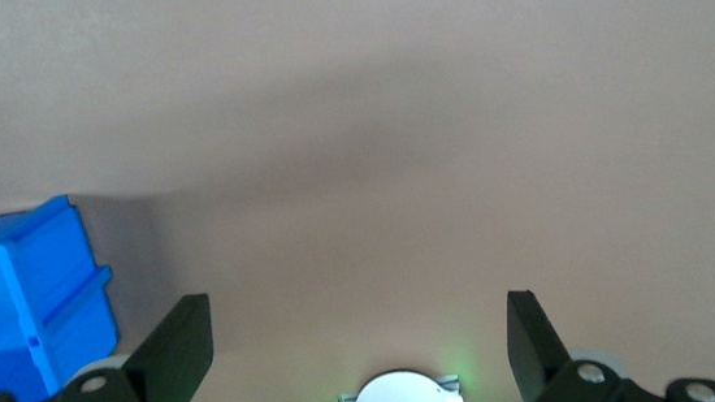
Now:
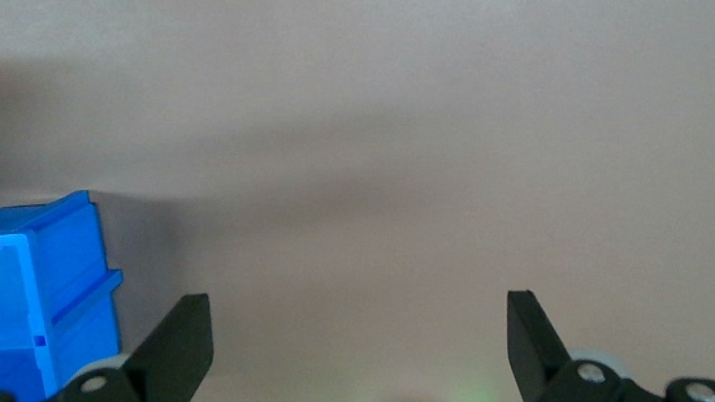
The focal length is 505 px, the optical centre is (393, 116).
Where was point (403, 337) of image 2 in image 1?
[386, 304]
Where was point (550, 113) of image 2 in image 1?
[507, 80]
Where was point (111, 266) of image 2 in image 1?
[99, 262]
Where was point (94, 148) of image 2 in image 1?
[66, 153]
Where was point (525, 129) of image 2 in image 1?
[484, 97]
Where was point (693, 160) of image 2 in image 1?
[651, 113]
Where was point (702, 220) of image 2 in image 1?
[664, 170]
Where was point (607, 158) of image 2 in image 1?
[567, 118]
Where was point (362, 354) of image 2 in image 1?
[348, 323]
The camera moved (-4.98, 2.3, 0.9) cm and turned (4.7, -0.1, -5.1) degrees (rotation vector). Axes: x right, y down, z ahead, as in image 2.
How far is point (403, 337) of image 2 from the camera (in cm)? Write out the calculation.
In image 1: (386, 304)
Lens distortion: small
Corrected for the turn = (386, 304) rotated by (-4.7, 0.1, 5.1) degrees = (367, 351)
Shift in x = 367 - 403 = -36 px
Pixels from centre = 367 - 393 = -26 px
Depth = (focal length * move right - pixels from centre * move ahead) / shift = (505 * (-4.98) - (-26) * 0.9) / (-36) = (-2514.9 - (-23.4)) / (-36) = -2491.5 / (-36) = 69.2 cm
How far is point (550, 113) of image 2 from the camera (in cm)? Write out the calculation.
In image 1: (507, 80)
Lens distortion: small
Corrected for the turn = (507, 80) rotated by (-4.7, 0.1, 5.1) degrees = (509, 132)
Shift in x = 509 - 550 = -41 px
Pixels from centre = 509 - 393 = 116 px
Depth = (focal length * move right - pixels from centre * move ahead) / shift = (505 * (-4.98) - 116 * 0.9) / (-41) = (-2514.9 - 104.4) / (-41) = -2619.3 / (-41) = 63.9 cm
